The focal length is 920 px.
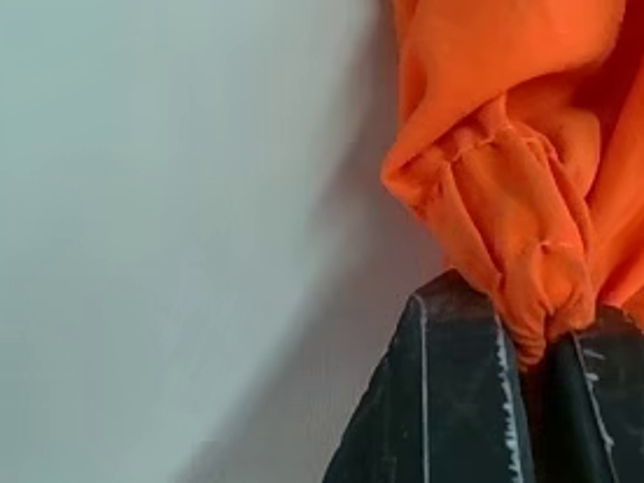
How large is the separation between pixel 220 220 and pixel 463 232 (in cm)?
3.1

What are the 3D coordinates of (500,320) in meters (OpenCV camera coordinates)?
(0.015, 0.007, 0.076)

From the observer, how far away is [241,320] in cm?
10.3

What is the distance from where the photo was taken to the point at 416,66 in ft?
0.296

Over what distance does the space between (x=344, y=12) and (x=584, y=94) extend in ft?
0.099

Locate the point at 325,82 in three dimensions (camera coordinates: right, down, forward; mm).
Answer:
(1, -18, 107)

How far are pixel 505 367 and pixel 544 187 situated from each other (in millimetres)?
19

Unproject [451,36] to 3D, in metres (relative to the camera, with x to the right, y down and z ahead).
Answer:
(0.013, -0.020, 0.088)

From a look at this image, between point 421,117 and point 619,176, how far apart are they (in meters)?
0.023

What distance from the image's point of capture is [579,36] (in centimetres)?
9.2

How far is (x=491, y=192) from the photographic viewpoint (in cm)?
8.2

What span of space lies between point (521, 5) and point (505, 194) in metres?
0.021

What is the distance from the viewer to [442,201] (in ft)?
0.273

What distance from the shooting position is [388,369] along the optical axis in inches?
2.84

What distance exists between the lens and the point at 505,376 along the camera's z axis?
6.9 centimetres

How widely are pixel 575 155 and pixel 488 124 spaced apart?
11mm

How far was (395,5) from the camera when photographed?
0.357 ft

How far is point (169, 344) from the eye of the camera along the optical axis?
0.325 feet
